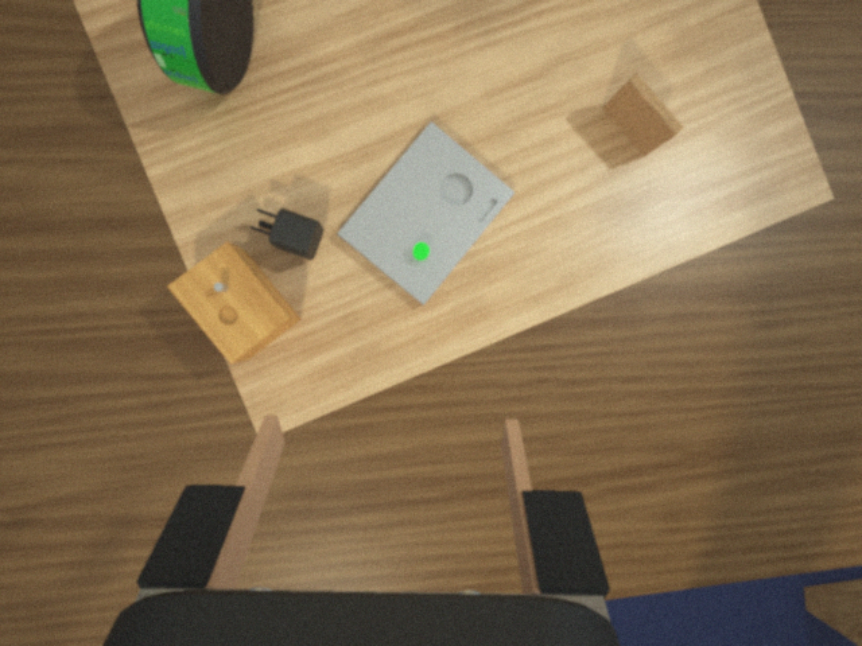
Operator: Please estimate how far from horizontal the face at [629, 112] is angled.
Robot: 90°.
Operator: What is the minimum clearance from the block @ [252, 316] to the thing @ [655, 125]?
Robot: 283 mm.
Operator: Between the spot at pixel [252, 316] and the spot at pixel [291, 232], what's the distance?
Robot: 61 mm.
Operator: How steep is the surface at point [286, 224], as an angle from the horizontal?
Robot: 1°.
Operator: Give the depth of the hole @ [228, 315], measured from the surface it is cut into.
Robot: 3 mm.
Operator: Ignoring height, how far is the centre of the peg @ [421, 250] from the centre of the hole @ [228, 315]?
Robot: 134 mm.
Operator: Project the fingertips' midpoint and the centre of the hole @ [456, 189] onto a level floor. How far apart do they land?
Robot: 139 mm.
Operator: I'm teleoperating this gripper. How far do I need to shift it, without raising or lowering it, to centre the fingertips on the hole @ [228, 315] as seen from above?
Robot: 111 mm.
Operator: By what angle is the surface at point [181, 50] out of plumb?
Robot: 31°.
